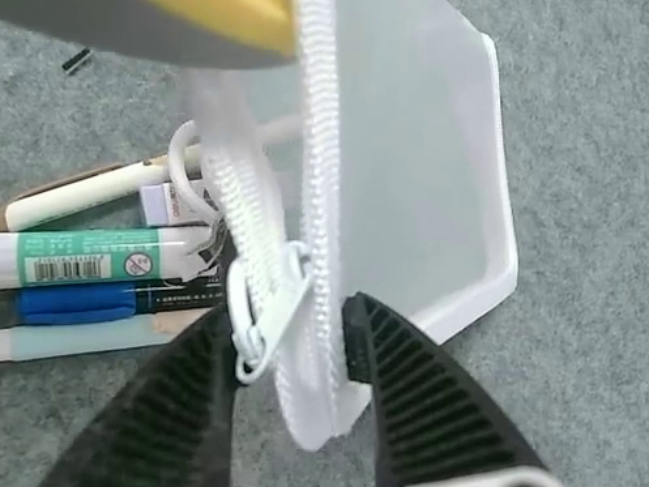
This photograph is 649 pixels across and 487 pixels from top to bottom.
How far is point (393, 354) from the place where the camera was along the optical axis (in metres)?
0.11

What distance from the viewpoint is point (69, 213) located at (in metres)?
0.22

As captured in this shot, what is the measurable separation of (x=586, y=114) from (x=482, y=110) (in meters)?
0.08

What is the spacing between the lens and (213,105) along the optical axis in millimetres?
111

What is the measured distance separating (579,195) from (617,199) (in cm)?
2.6

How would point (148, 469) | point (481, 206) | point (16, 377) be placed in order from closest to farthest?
point (148, 469), point (16, 377), point (481, 206)

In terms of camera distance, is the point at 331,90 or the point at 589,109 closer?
the point at 331,90

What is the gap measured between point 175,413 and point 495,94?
247 mm

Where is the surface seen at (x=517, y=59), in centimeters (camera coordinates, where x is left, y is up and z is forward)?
(-10.1, 9.6, 30.8)

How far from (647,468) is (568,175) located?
6.13 inches

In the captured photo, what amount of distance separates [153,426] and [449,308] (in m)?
0.17

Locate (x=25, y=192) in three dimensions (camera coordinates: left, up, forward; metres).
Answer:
(0.108, 0.018, 0.217)

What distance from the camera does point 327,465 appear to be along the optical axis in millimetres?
250

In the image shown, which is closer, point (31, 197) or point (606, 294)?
point (31, 197)

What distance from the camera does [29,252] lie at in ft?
0.67

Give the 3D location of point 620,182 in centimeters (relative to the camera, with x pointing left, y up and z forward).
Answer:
(-16.2, 3.4, 32.2)

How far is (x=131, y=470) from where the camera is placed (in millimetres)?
85

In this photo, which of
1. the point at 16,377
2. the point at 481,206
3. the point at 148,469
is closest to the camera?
the point at 148,469

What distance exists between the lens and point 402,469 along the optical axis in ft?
0.28

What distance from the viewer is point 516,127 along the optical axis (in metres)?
0.30

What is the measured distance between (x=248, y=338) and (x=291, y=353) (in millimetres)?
12

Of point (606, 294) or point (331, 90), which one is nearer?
point (331, 90)

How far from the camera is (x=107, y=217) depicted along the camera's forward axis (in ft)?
0.76
